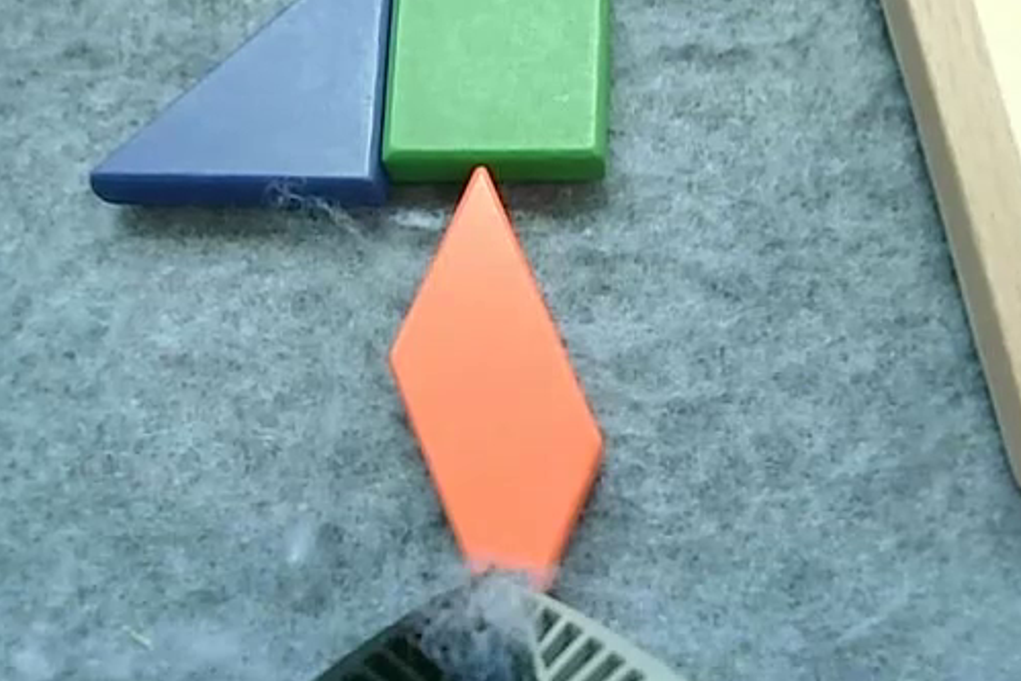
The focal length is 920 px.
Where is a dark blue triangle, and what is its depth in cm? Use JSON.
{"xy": [277, 119], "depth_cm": 14.4}
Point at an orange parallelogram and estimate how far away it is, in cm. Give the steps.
Position in the image: (498, 401)
Opposite edges: (410, 420), (567, 354)
Size in the image = √((567 - 410)² + (420 - 354)²) = 170 px
Actual size ≈ 2.5 cm
Distance = focal length × actual size / size in the image = 920 × 2.5 / 170 = 13.5 cm
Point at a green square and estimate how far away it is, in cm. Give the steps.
Position in the image: (498, 64)
Opposite edges: (387, 72), (608, 72)
Size in the image = 608 - 387 = 221 px
Actual size ≈ 3.4 cm
Distance = focal length × actual size / size in the image = 920 × 3.4 / 221 = 14.2 cm
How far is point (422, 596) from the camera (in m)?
0.138
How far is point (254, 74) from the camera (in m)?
0.146
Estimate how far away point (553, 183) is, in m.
0.148
